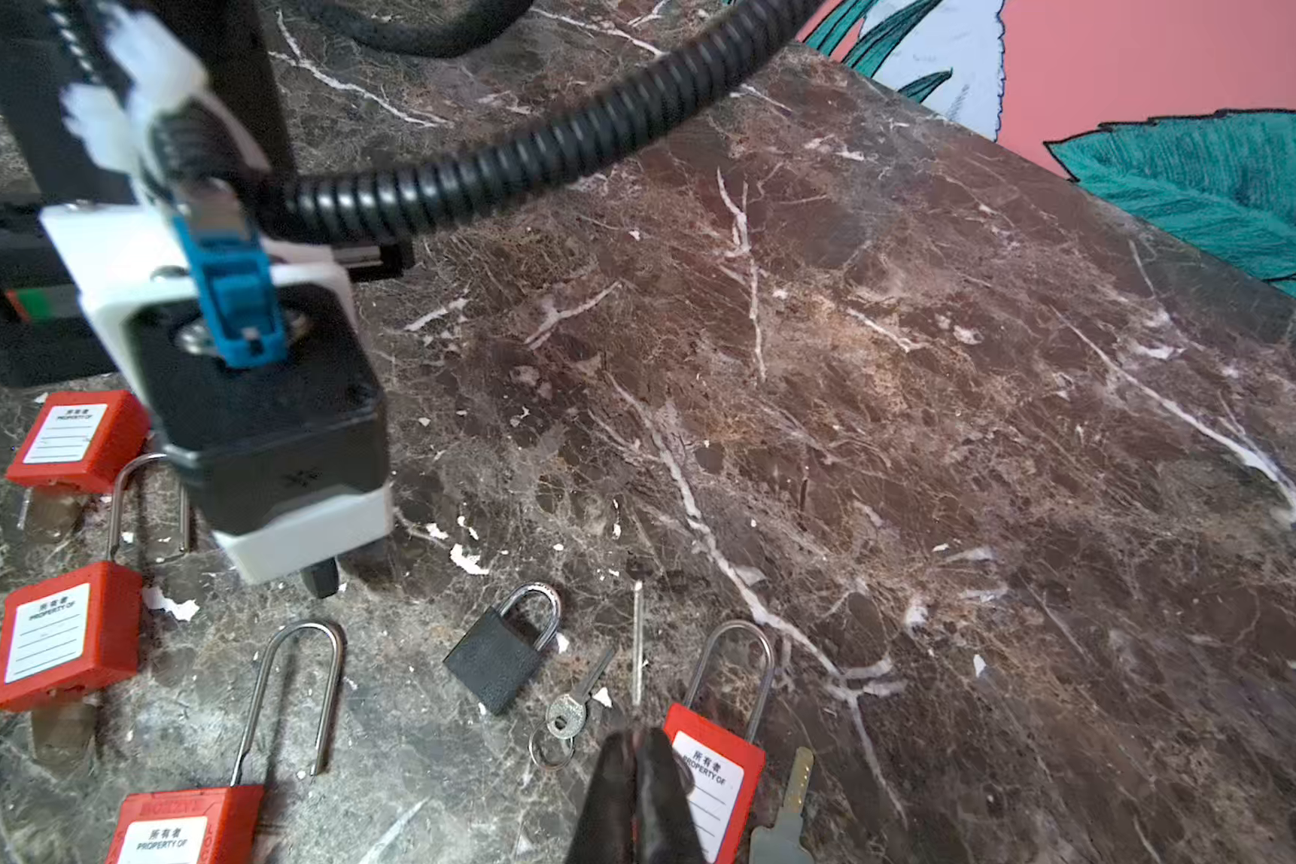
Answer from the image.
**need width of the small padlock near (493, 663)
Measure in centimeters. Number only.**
3.2

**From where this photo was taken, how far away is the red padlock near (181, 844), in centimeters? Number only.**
17.7

